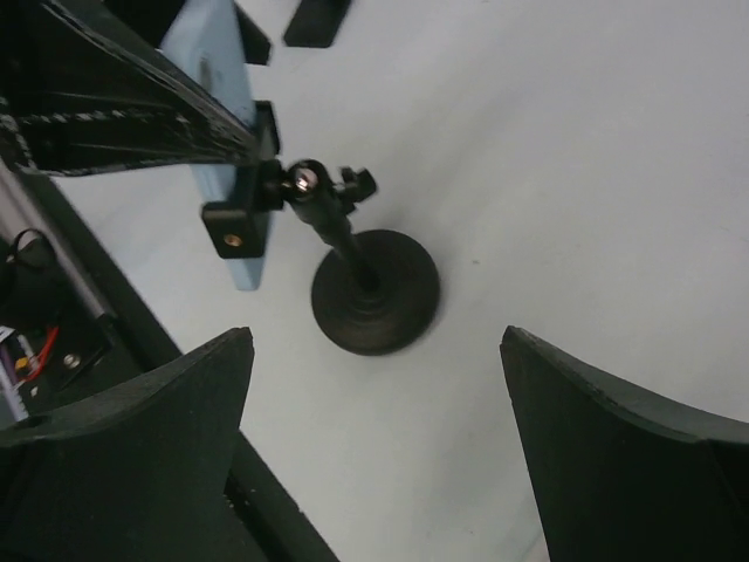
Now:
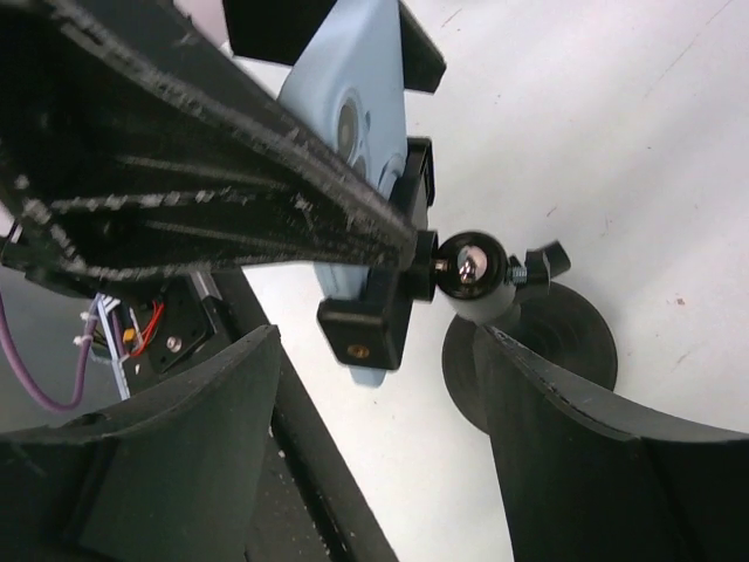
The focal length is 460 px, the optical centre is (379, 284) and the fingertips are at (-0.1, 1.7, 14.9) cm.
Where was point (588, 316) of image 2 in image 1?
[420, 255]
